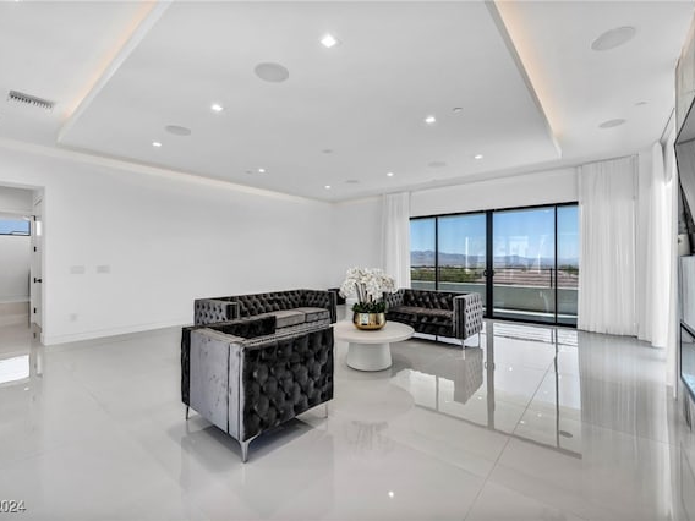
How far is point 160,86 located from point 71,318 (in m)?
4.50

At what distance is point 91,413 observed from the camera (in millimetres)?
3026

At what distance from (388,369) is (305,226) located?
20.2 feet

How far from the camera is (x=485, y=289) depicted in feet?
25.2

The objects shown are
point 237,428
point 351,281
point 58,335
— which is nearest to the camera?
point 237,428

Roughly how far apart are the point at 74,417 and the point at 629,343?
24.2 ft

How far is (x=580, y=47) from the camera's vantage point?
287cm

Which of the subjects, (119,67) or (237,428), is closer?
(237,428)

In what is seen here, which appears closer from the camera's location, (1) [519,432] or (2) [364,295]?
(1) [519,432]

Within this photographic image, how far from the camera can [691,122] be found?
2462 mm

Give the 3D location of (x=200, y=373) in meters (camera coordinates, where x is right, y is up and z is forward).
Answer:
(-1.22, -0.93, 2.76)

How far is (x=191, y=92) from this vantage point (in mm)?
3450

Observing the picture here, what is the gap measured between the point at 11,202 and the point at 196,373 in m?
8.23

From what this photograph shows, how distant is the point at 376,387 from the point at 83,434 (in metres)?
2.64

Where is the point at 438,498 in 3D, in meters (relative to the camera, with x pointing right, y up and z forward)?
(0.54, -1.40, 1.97)

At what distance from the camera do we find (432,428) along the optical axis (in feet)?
9.17

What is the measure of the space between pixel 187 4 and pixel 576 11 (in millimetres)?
2788

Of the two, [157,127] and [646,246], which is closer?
[157,127]

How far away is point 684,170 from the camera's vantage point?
2.68 meters

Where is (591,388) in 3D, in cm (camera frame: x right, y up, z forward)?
(266, -139, 364)

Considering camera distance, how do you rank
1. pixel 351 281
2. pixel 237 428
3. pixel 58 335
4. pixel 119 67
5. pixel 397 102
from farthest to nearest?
pixel 58 335
pixel 351 281
pixel 397 102
pixel 119 67
pixel 237 428

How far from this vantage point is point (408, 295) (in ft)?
21.2

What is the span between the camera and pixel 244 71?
10.0 ft
